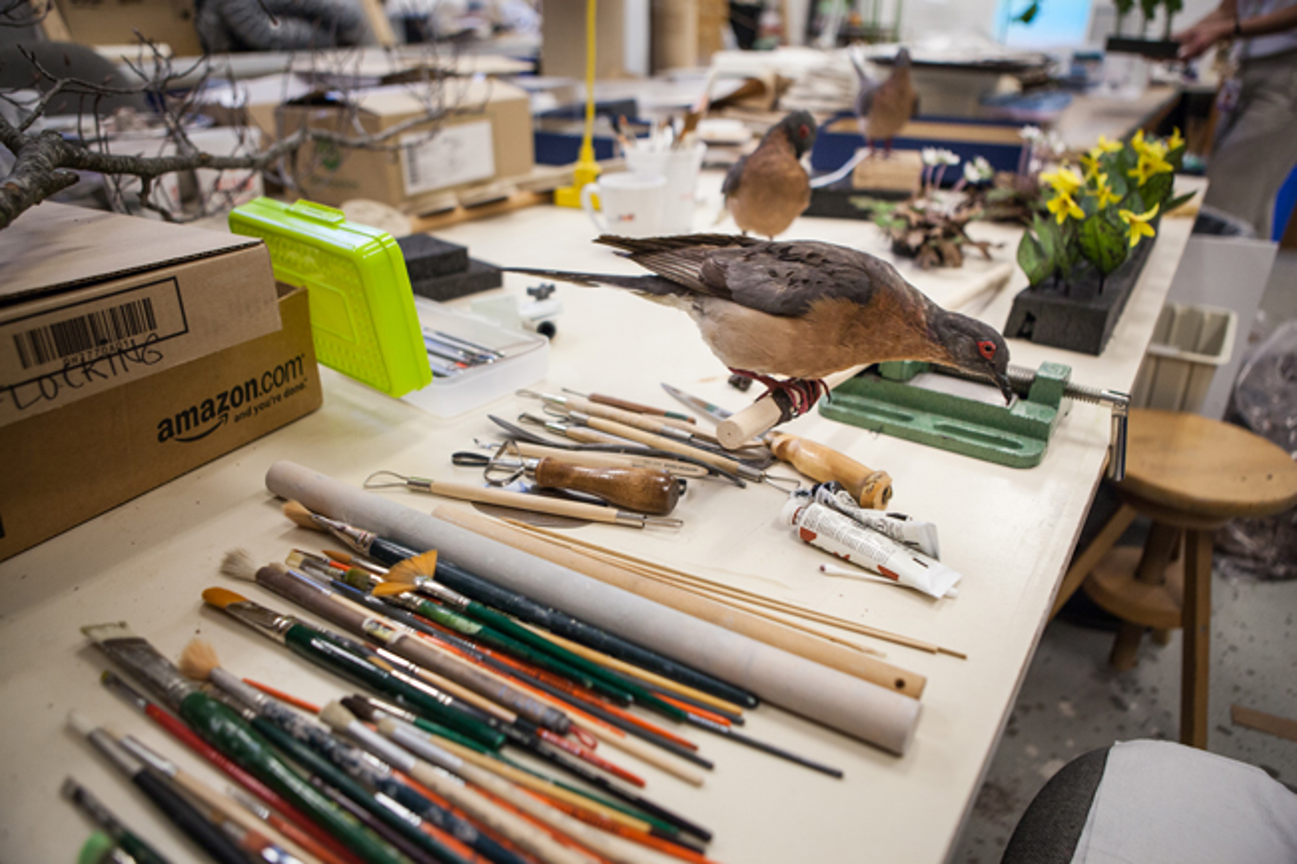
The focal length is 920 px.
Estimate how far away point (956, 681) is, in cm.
48.8
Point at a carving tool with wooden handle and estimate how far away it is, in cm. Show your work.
Pixel: (517, 499)
Endpoints: (366, 479), (681, 523)
Size in the image = √((681 - 366)² + (523 - 479)²) = 318 px
Actual size ≈ 21.0 cm
Distance = focal length × actual size / size in the image = 920 × 21.0 / 318 = 60.8 cm
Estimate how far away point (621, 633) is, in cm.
49.1
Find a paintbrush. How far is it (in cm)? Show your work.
Pixel: (515, 605)
Endpoints: (284, 505), (755, 705)
Size in the image = √((755 - 284)² + (705 - 505)²) = 512 px
Actual size ≈ 28.3 cm
Distance = focal length × actual size / size in the image = 920 × 28.3 / 512 = 50.9 cm
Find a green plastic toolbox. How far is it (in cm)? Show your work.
Pixel: (346, 290)
Endpoints: (270, 198), (424, 386)
Size in the image = √((424 - 270)² + (386 - 198)²) = 243 px
Actual size ≈ 18.2 cm
Distance = focal length × actual size / size in the image = 920 × 18.2 / 243 = 68.9 cm
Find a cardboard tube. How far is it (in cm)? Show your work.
Pixel: (625, 611)
Endpoints: (272, 473), (912, 731)
Size in the image = √((912 - 272)² + (731 - 473)²) = 690 px
Actual size ≈ 36.1 cm
Distance = focal length × actual size / size in the image = 920 × 36.1 / 690 = 48.1 cm
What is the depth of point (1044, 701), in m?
1.03
